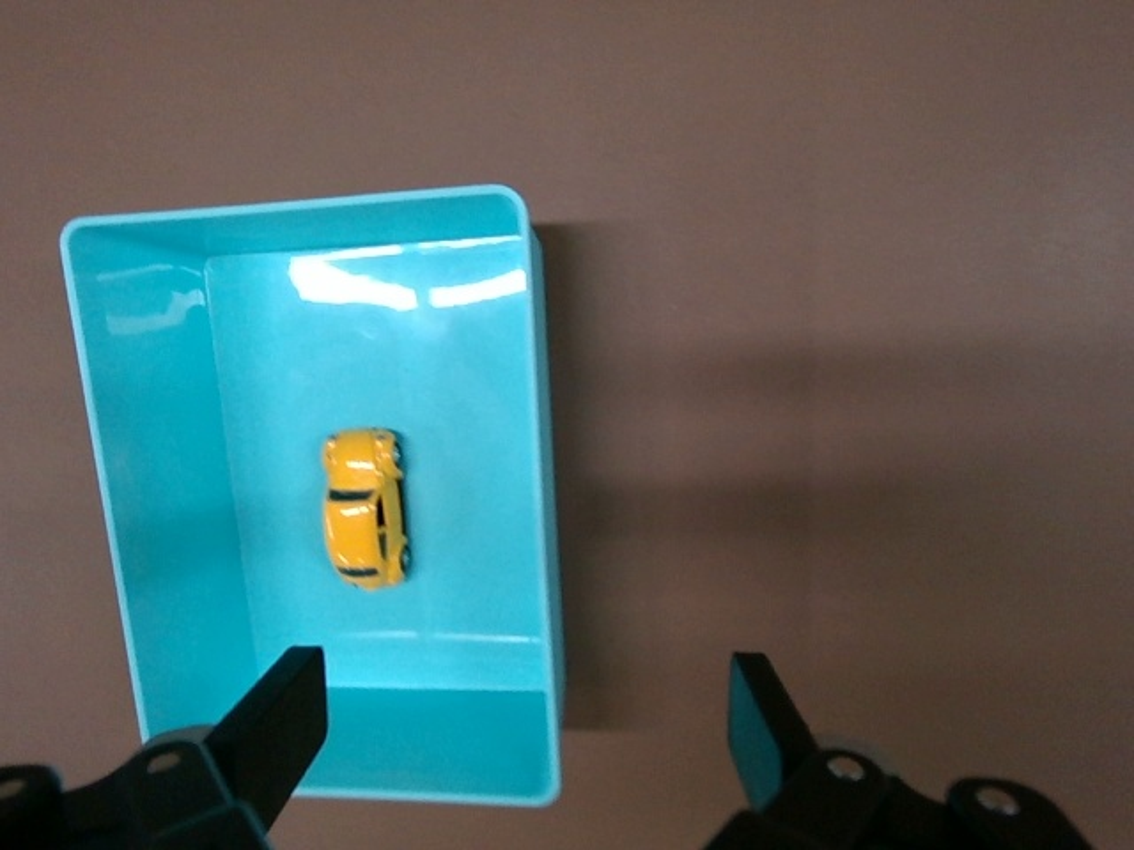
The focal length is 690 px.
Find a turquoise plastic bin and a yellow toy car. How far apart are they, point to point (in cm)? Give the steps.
Turquoise plastic bin: at (245, 332), depth ≈ 44.4 cm
Yellow toy car: at (364, 532), depth ≈ 41.2 cm
Difference across the image ≈ 15.3 cm
Depth difference = 44.4 - 41.2 = 3.2 cm
Straight-line distance = √(difference across the image² + depth difference²) = √(15.3² + 3.2²) = 15.6 cm
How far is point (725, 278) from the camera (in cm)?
40.9
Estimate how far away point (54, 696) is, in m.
0.499
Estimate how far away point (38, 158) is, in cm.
44.3
